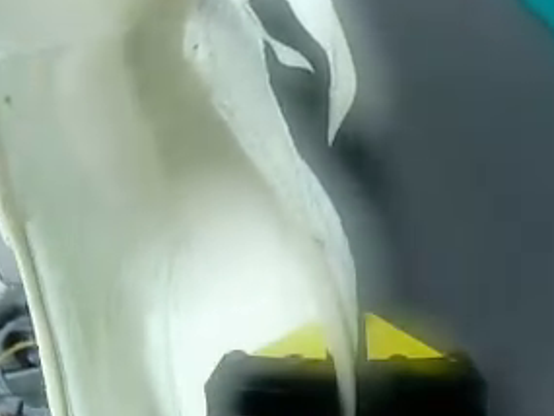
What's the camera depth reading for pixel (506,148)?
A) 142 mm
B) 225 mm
B) 225 mm
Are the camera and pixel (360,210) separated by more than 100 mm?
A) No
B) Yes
B) Yes
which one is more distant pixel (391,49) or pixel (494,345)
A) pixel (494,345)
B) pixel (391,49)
B) pixel (391,49)
